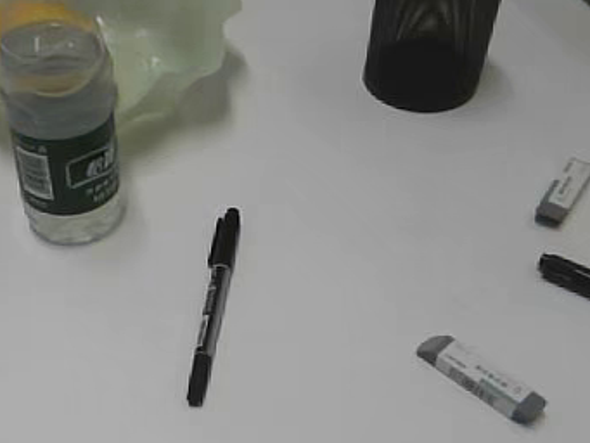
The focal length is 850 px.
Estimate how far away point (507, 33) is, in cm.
62.8
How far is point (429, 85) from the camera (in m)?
0.558
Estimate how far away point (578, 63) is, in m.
0.600
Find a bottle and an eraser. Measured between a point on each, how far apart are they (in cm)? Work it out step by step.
Bottle: at (63, 128), depth ≈ 44.0 cm
Eraser: at (481, 379), depth ≈ 41.6 cm
Difference across the image ≈ 24.4 cm
Depth difference = 44.0 - 41.6 = 2.4 cm
Total distance = √(difference across the image² + depth difference²) = √(24.4² + 2.4²) = 24.5 cm
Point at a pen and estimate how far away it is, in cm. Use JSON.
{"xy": [211, 305], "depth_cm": 45.5}
